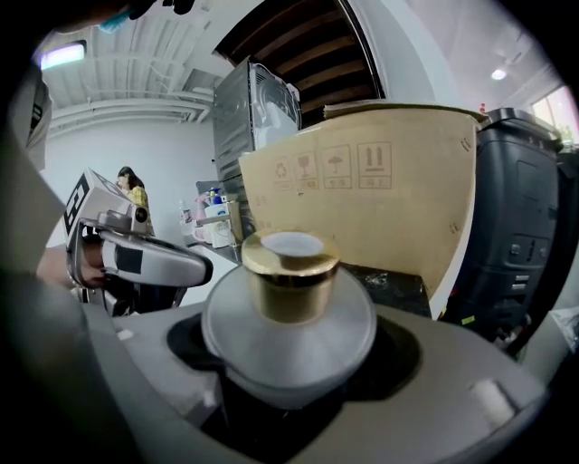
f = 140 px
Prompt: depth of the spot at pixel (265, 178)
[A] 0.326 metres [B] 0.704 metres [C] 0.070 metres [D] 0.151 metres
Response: [A]

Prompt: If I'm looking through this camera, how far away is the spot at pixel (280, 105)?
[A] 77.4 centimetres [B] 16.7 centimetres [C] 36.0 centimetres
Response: [A]

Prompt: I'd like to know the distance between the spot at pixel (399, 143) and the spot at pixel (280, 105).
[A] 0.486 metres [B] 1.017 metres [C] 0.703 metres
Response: [B]

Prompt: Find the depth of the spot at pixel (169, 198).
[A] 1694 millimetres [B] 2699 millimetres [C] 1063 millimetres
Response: [A]

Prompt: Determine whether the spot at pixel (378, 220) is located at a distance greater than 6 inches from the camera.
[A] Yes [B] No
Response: [A]

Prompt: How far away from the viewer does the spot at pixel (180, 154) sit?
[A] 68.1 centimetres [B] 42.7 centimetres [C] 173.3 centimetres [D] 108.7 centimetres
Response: [C]

